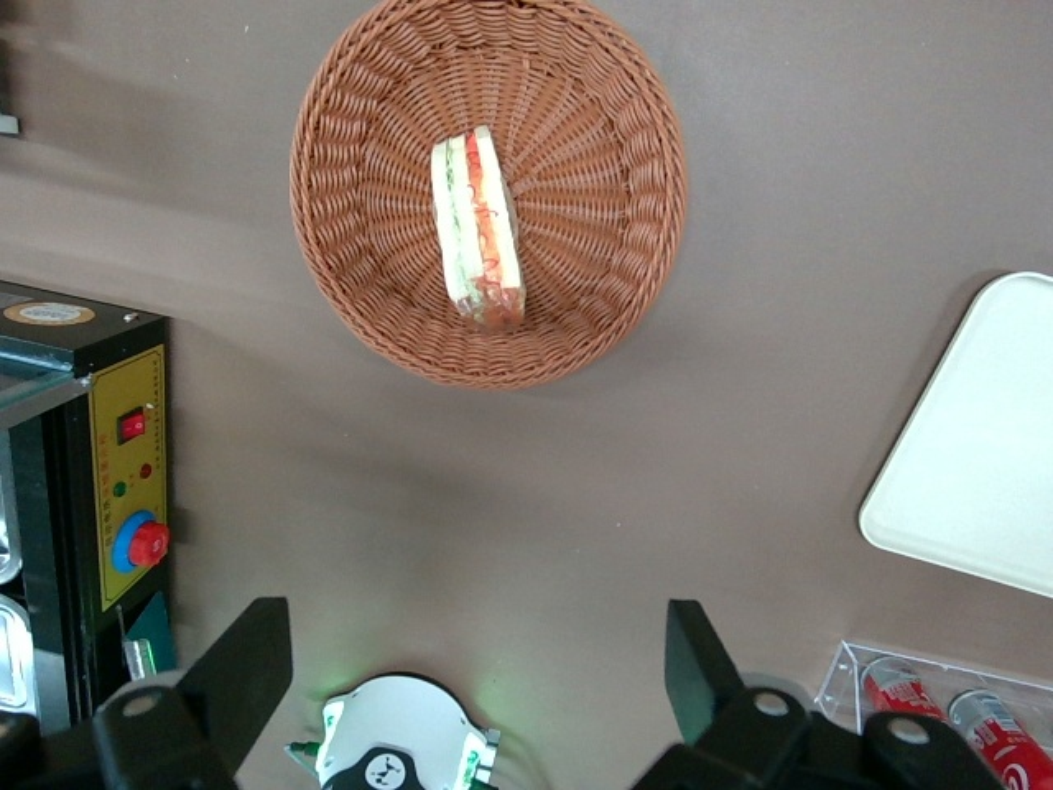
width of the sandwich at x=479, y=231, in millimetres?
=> 56 millimetres
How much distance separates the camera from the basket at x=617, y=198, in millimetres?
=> 501 millimetres
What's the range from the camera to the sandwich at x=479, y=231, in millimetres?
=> 433 millimetres
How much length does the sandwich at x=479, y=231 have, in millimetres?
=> 147 millimetres
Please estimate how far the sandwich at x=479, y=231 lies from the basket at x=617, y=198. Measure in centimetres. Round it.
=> 13 centimetres
